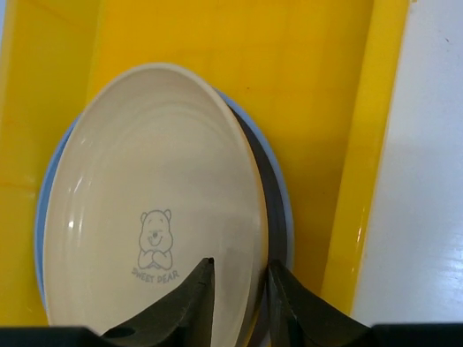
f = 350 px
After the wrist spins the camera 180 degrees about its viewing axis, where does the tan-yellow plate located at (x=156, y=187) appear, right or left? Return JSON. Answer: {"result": "right"}
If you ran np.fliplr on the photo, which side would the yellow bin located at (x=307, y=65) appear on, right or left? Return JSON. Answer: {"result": "left"}
